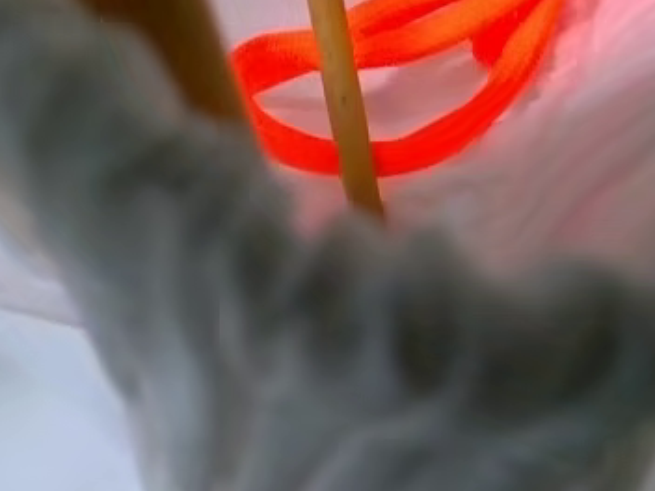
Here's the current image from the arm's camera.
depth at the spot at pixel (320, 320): 8.4 cm
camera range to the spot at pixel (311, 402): 7.8 cm
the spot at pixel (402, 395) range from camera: 7.9 cm
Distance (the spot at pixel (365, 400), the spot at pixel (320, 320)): 1.1 cm
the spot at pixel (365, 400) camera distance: 7.8 cm
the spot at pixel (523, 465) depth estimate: 7.6 cm
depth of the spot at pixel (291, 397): 7.9 cm
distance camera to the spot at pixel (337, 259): 9.1 cm
